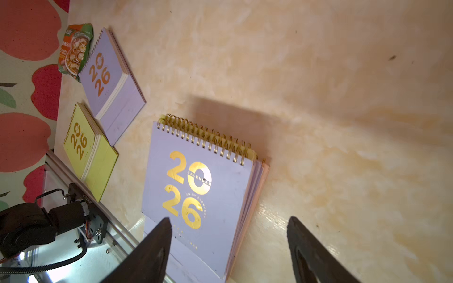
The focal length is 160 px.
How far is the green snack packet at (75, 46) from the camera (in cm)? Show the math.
Physical size ~ 13.4 cm
Edge pixels: (69, 74), (81, 24)
Apparent size = sqrt((81 - 69)**2 + (74 - 24)**2) = 51 px
Distance = focal length * physical size / apparent size = 160 * 13.4 / 51 = 42.0 cm
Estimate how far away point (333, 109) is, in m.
0.184
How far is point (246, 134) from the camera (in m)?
0.231
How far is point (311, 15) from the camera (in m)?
0.192
